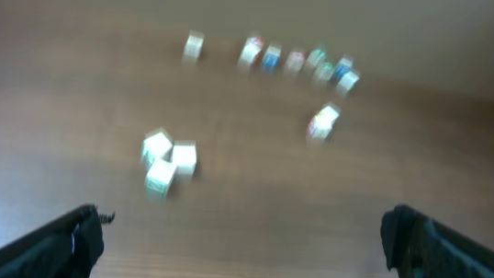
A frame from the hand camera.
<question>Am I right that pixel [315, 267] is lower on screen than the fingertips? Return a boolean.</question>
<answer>True.</answer>
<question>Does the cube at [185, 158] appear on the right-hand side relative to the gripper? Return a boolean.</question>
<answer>False</answer>
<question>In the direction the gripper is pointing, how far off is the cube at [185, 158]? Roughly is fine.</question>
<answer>Approx. 27 cm.</answer>
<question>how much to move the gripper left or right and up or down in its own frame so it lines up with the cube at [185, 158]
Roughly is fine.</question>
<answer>9 cm to the left and 16 cm down.</answer>
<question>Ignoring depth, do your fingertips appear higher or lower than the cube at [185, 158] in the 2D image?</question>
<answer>Lower.</answer>
